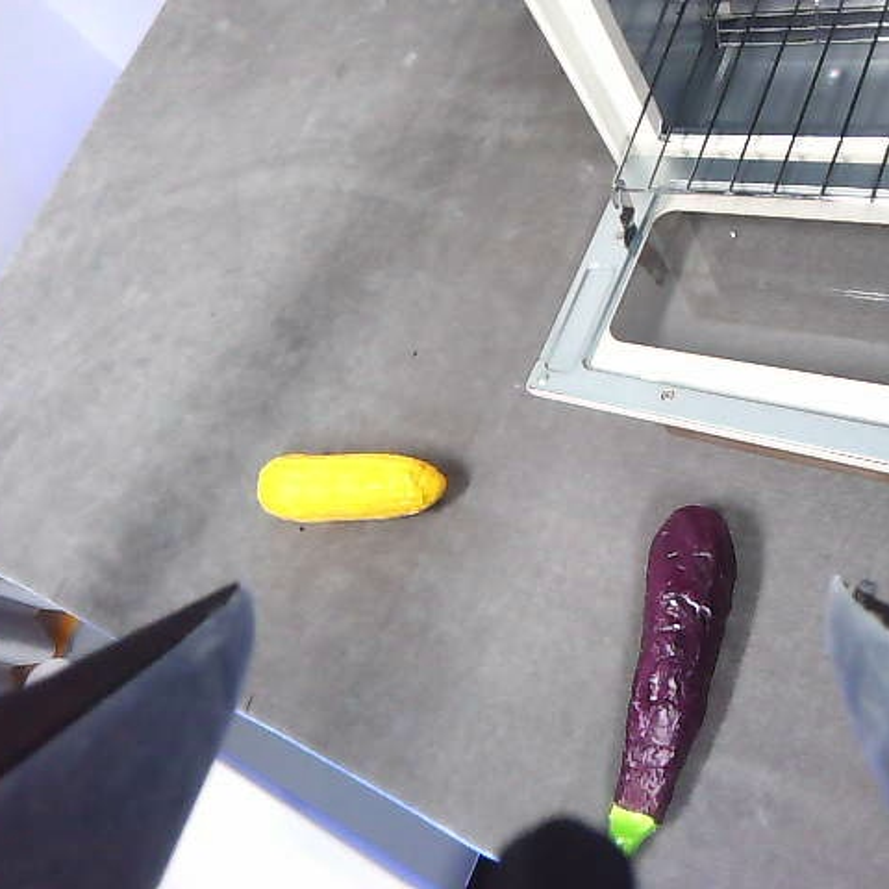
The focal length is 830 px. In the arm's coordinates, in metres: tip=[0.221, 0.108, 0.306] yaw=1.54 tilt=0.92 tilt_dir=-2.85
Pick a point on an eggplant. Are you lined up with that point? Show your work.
Eggplant: pixel (691, 554)
Where the gripper would land if it went straight down: (795, 789)
Gap right in the picture ≈ -0.029 m
Gap up in the picture ≈ 0.098 m
Picture right, in the arm's axes = (cos(yaw), sin(yaw)) = (cos(1.54), sin(1.54)) = (0.031, 1.000)
Picture up, in the arm's axes = (-sin(yaw), cos(yaw)) = (-1.000, 0.031)
Move = gap right * picture right + gap up * picture up = -0.029 * (0.031, 1.000) + 0.098 * (-1.000, 0.031) = (-0.099, -0.026) m
Goal = tip + move = (0.221, 0.108) + (-0.099, -0.026) = (0.122, 0.082) m
Length of the move = sqrt((-0.099)^2 + (-0.026)^2) = 0.102 m
Lined up (within 0.02 m)? 0.102 >= 0.02, so no
